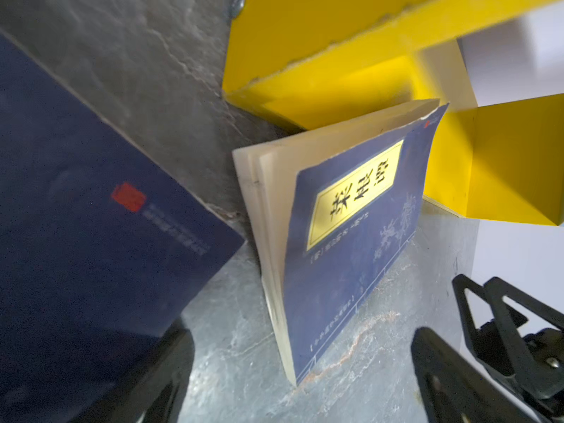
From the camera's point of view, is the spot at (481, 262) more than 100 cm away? no
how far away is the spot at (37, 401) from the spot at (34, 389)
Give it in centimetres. 0.3
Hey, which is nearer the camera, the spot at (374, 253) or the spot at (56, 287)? spot at (56, 287)
